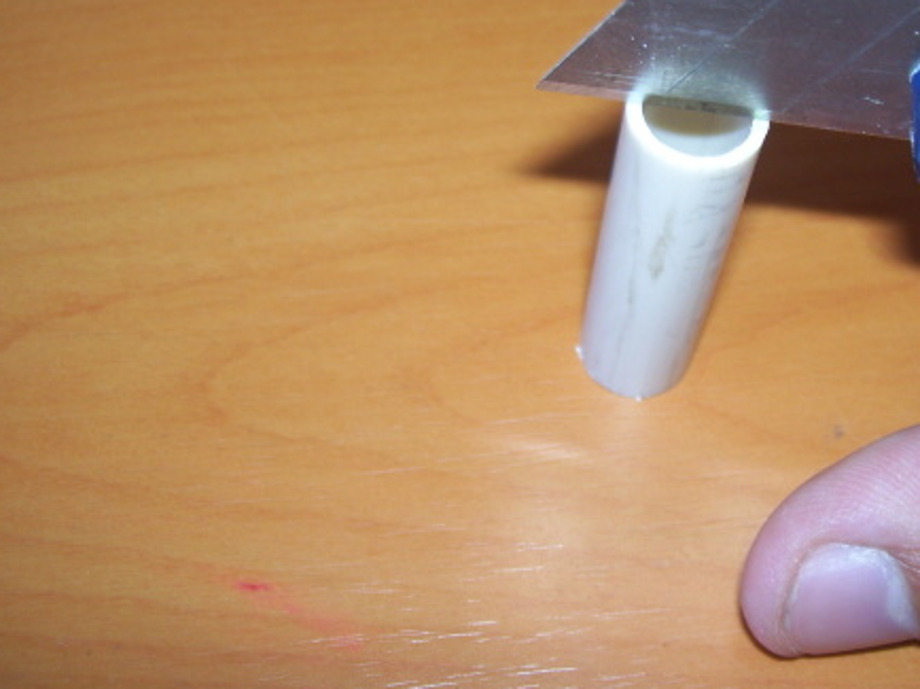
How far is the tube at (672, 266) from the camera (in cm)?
13.8
